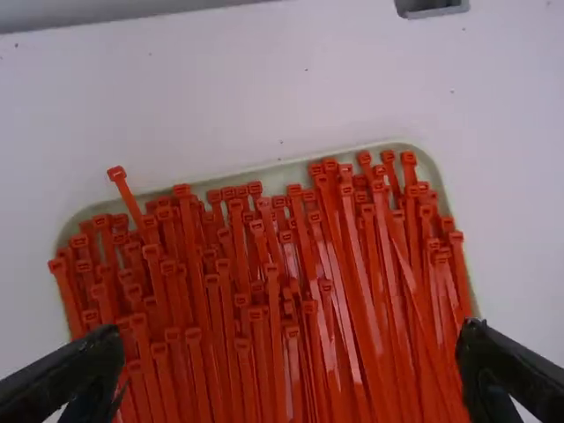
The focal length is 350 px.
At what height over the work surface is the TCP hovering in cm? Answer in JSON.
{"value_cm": 13.2}
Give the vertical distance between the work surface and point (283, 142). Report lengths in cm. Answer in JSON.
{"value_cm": 0.0}
